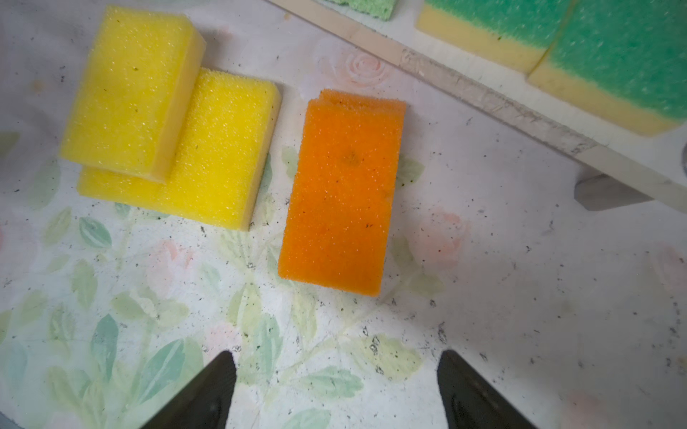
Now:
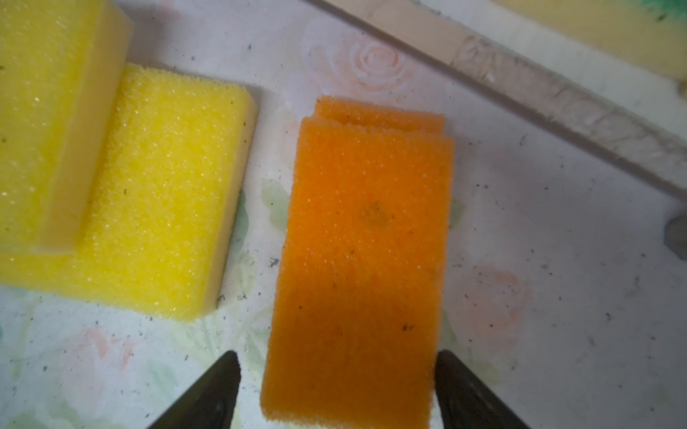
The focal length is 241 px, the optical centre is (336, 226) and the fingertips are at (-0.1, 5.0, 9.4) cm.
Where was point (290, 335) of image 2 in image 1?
[296, 230]
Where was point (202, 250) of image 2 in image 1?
[243, 185]
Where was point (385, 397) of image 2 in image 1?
[353, 268]
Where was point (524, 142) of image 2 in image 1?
[469, 123]
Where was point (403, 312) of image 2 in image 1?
[366, 216]
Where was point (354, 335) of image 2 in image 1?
[335, 230]
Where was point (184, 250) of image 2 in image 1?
[232, 184]
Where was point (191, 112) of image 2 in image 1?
[239, 98]
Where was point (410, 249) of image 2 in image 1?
[373, 179]
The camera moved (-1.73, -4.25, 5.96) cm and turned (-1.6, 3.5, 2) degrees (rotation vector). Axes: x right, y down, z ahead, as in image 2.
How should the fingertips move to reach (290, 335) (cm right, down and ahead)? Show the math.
Match in image 1: (296, 230)
Lens distortion: small
Without the rotation = (296, 230) rotated by (1.6, -3.5, -2) degrees = (281, 225)
Parallax in y = 225 - 335 = -110 px
Pixels from centre = 225 - 226 = -1 px
Depth = (focal length × move down - pixels from centre × move ahead) / parallax = (241 × (-4.25) - (-1) × 5.96) / (-110) = (-1024.25 - (-5.96)) / (-110) = -1018.29 / (-110) = 9.3 cm
Right of the camera ≈ -1.8 cm
Down from the camera ≈ 4.0 cm
From the fingertips = (right, down, depth) - fingertips = (-1.8, 4.0, 9.3) - (-0.1, 5.0, 9.4) = (-1.7, -1.0, -0.1) cm
Between the fingers? maybe
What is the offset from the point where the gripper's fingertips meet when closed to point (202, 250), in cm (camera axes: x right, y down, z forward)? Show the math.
Match in image 1: (243, 185)
Lens distortion: small
Without the rotation = (243, 185) rotated by (1.6, -3.5, -2) degrees = (224, 181)
Parallax in y = 181 - 250 = -69 px
Pixels from centre = 181 - 226 = -45 px
Depth = (focal length × move down - pixels from centre × move ahead) / parallax = (241 × (-4.25) - (-45) × 5.96) / (-69) = (-1024.25 - (-268.2)) / (-69) = -756.05 / (-69) = 11.0 cm
Right of the camera = (x - centre x) × depth / focal length = (202 - 336) × 11.0 / 241 = -6.1 cm
Down from the camera = (y - centre y) × depth / focal length = (250 - 226) × 11.0 / 241 = 1.1 cm
From the fingertips = (right, down, depth) - fingertips = (-6.1, 1.1, 11.0) - (-0.1, 5.0, 9.4) = (-6.0, -3.9, 1.6) cm
Between the fingers? no
